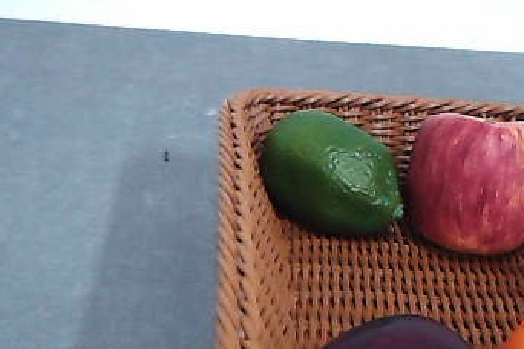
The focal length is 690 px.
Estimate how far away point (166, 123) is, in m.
0.515
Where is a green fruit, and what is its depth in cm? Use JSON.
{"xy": [330, 176], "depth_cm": 34.9}
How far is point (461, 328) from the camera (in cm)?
32.0
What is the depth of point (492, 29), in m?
0.721
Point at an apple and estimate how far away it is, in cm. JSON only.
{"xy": [480, 173], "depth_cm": 33.0}
